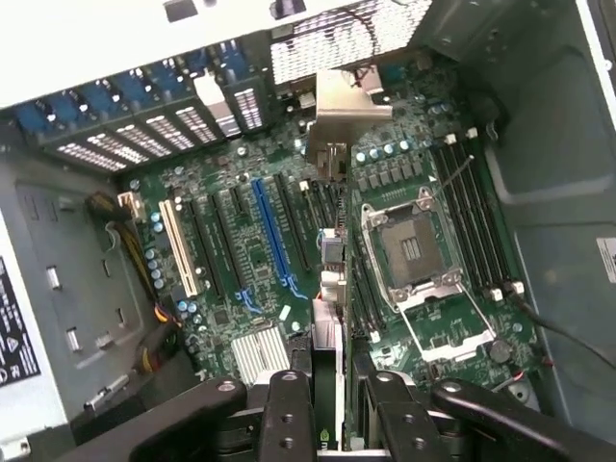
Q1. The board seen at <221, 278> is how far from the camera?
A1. Approx. 34.0 cm.

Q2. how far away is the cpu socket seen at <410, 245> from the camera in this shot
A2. Approx. 34.5 cm.

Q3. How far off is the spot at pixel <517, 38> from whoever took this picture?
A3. Approx. 26.4 cm.

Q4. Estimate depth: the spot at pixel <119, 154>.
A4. Approx. 29.3 cm.

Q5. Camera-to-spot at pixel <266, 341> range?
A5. Approx. 33.6 cm.

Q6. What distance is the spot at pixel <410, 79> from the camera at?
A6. Approx. 34.8 cm.

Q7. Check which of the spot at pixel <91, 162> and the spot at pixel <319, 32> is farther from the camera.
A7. The spot at pixel <91, 162>.

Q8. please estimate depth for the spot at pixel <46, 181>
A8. Approx. 24.1 cm.

